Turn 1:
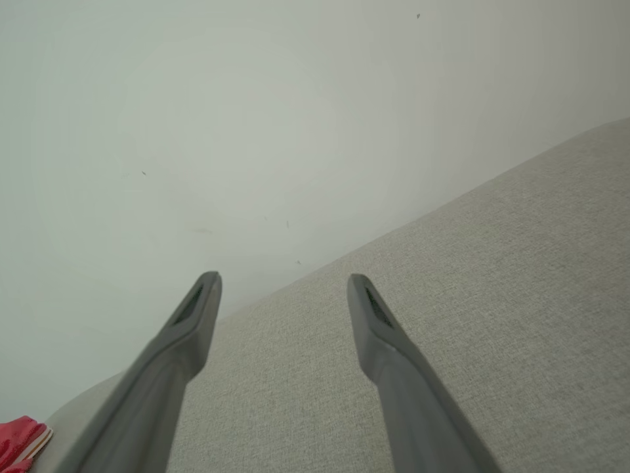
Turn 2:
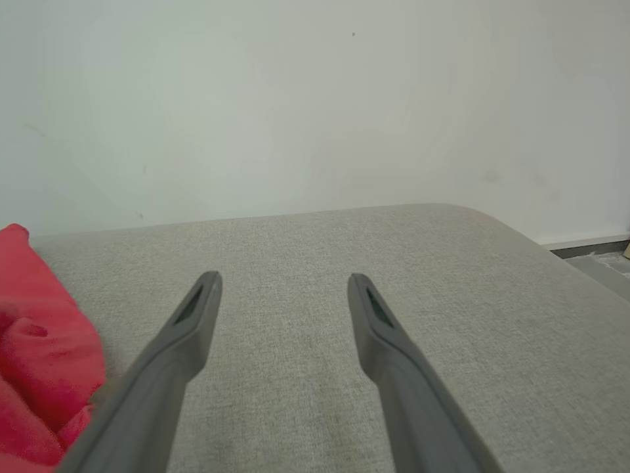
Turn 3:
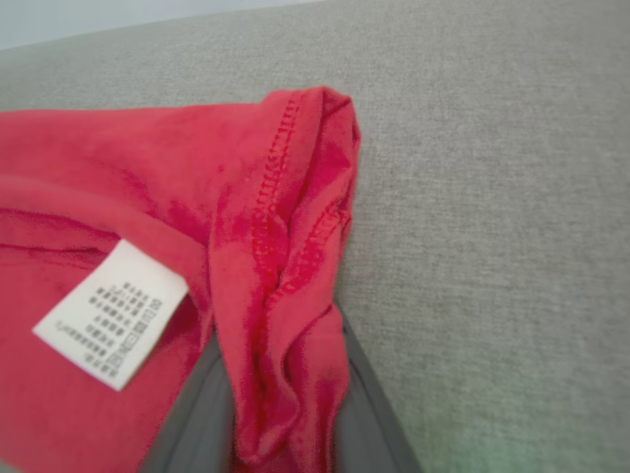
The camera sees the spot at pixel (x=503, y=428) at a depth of 79 mm.
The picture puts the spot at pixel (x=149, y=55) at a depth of 204 mm.
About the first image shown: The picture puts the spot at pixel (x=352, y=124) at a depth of 592 mm.
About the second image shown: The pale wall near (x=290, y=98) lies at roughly 551 mm from the camera.
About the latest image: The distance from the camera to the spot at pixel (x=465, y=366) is 86 mm.
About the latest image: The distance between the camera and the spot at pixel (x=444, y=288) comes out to 97 mm.
